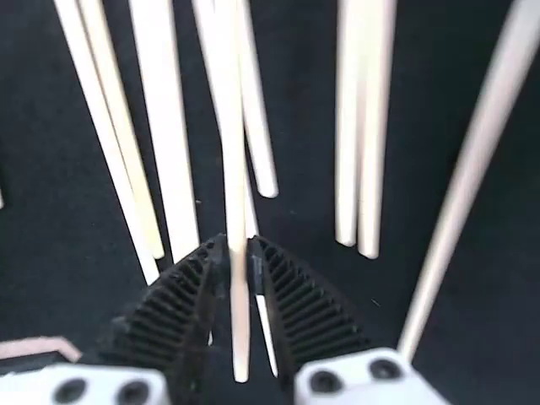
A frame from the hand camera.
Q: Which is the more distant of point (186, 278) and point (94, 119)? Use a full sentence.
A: Looking at point (186, 278) and point (94, 119), the one further back is point (94, 119).
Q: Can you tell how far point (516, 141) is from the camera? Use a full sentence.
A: The distance from the camera to point (516, 141) is 158 mm.
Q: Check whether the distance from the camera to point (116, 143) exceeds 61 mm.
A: yes
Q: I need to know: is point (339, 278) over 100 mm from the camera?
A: yes
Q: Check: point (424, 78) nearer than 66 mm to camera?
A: no
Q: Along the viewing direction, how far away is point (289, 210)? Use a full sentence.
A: In camera coordinates, point (289, 210) has a depth of 158 mm.
